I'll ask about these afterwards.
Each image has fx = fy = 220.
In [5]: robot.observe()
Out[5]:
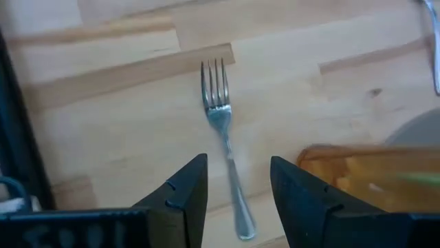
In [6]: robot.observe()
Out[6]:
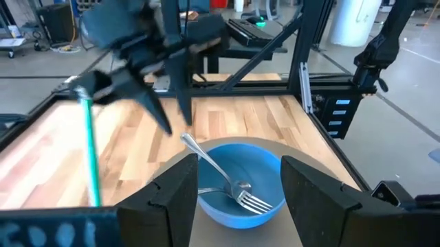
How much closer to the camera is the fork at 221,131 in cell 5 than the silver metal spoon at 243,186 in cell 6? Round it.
16 centimeters.

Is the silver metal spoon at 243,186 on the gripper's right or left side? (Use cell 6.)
Right.

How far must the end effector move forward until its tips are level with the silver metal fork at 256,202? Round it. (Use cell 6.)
Around 20 centimeters.

